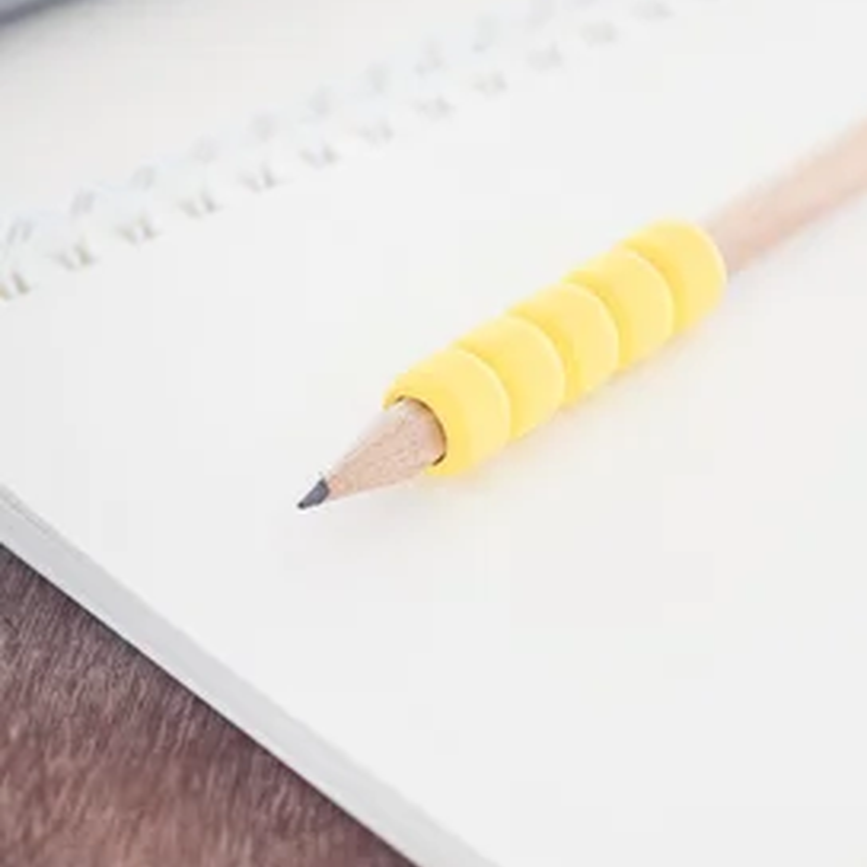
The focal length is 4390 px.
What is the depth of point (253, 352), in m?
0.47
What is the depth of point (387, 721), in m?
0.42
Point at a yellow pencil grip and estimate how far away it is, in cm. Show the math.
Location: (565, 342)
Endpoints: (438, 422), (715, 247)
Size in pixels = sqrt((715 - 438)^2 + (422 - 247)^2) = 328 px
Physical size ≈ 3.4 cm
Distance = focal length * physical size / size in pixels = 4390 * 3.4 / 328 = 45.5 cm
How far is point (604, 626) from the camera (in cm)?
43.5
